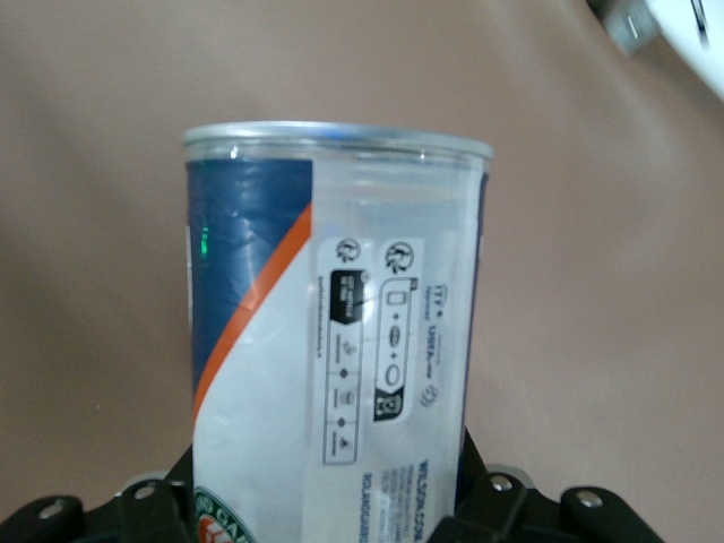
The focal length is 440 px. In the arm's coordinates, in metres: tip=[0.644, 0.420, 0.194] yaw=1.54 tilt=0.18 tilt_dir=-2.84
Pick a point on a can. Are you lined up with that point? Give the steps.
Can: pixel (335, 232)
Going straight down, the gripper lands at: (335, 432)
Error right in the image ≈ 0.010 m
Error up in the image ≈ 0.063 m
Image right, in the arm's axes = (cos(yaw), sin(yaw)) = (cos(1.54), sin(1.54)) = (0.031, 1.000)
Image up, in the arm's axes = (-sin(yaw), cos(yaw)) = (-1.000, 0.031)
Move = error right × image right + error up × image up = 0.010 × (0.031, 1.000) + 0.063 × (-1.000, 0.031) = (-0.063, 0.012) m
New position = tip + move = (0.644, 0.420) + (-0.063, 0.012) = (0.581, 0.432) m
Distance to move = √((-0.063)² + 0.012²) = 0.064 m
Lined up (within 0.02 m)? 0.064 ≥ 0.02, so no
